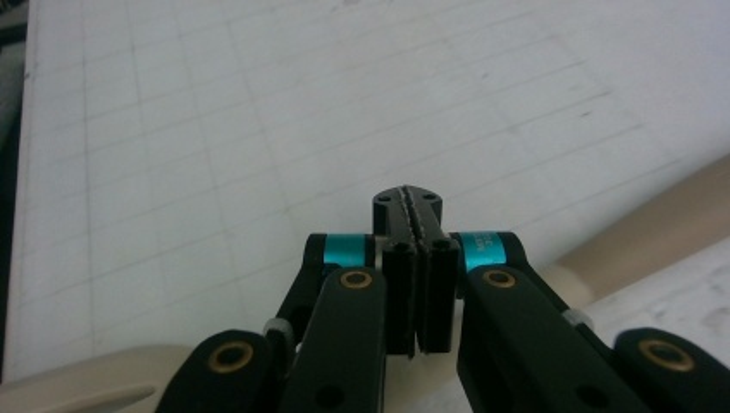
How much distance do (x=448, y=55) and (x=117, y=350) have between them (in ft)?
0.564

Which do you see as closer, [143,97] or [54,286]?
[54,286]

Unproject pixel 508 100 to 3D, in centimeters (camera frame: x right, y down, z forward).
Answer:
(6.1, -4.4, 15.7)

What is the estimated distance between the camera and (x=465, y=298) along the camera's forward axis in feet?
0.235

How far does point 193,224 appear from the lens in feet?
0.445

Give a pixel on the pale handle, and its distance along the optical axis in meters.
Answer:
[636, 233], 0.122 meters

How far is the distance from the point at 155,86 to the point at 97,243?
0.254 feet

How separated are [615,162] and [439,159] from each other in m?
0.066

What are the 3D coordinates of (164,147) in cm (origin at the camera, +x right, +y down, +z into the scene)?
(-8.3, -2.4, 15.4)

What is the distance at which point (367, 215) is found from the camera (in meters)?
0.134

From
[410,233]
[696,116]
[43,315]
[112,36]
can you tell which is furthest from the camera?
[112,36]

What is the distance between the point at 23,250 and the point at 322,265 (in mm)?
125

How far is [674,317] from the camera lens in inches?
4.46

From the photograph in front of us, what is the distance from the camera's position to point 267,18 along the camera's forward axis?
19.1 cm

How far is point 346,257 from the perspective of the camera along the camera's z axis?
0.083 metres

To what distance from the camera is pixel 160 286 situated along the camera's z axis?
12.5cm

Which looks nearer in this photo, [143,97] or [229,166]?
[229,166]

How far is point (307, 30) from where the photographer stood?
0.606ft
